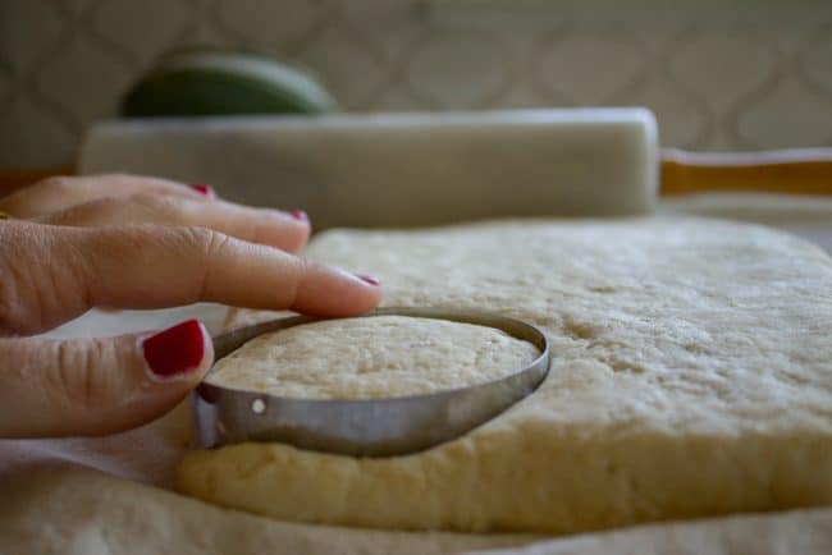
Can you tell how far the white marble rolling pin is from the camera?
57 centimeters

Which one is closer to the lens, the surface at (323,166) or the cut dough round at (371,359), in this image?
the cut dough round at (371,359)

Please tell me the depth of the surface at (342,417) as seen from the camera.
26 centimeters

From where this photo was taken, how far away is the oval cookie cutter at (364,414)?
26 centimeters

What is the distance between the camera and the surface at (168,262)?
30 centimeters

